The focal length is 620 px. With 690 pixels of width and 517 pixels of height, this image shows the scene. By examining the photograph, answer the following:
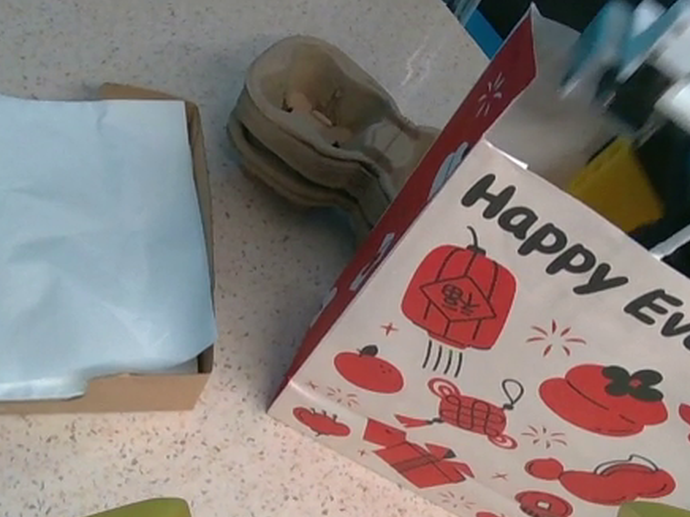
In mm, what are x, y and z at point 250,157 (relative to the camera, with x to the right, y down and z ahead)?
(-66, -71, 452)

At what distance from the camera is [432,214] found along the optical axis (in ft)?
0.76

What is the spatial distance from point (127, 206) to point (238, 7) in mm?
300

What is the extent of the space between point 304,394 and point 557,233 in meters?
0.20

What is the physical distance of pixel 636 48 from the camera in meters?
0.20

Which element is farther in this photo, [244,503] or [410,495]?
[410,495]

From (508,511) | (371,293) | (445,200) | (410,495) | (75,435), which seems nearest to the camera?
(445,200)

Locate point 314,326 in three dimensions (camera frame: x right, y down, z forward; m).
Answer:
(-0.019, 0.043, 0.383)

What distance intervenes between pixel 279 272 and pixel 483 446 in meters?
0.21

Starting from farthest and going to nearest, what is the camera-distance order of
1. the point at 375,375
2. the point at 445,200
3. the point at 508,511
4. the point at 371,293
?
the point at 508,511 > the point at 375,375 > the point at 371,293 > the point at 445,200

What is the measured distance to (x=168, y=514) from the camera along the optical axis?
8.4 centimetres

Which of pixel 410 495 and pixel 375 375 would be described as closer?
pixel 375 375

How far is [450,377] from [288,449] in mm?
146

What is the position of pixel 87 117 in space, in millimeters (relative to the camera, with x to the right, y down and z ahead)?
(-172, -94, 436)

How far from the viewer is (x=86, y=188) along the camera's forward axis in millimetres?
408

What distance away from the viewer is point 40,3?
52.6 centimetres

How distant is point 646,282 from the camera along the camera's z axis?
21.2 cm

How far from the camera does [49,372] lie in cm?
33.8

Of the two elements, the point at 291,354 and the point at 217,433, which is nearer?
the point at 217,433

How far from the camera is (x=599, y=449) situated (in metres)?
0.29

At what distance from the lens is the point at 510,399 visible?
0.958 feet

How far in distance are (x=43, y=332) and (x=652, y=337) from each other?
1.009 feet

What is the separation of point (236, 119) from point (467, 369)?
0.857 feet
